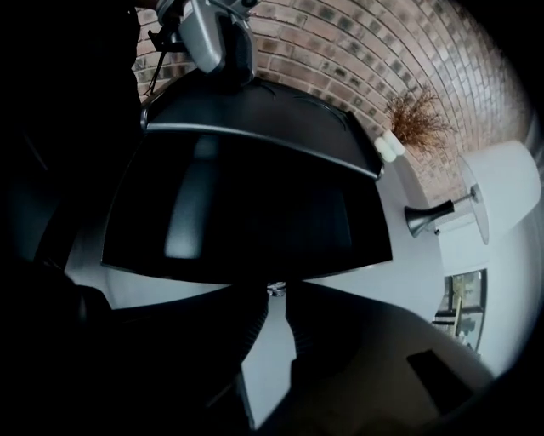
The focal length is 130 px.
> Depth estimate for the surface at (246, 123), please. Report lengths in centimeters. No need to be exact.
roughly 9 centimeters
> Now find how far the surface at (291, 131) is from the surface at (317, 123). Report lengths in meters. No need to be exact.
roughly 0.05 meters
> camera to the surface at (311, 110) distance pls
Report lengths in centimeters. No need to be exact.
roughly 13 centimeters
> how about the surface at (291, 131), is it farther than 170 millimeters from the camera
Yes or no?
no
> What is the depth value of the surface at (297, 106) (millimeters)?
roughly 125 millimeters
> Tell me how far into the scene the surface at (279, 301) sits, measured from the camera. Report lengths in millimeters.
roughly 123 millimeters
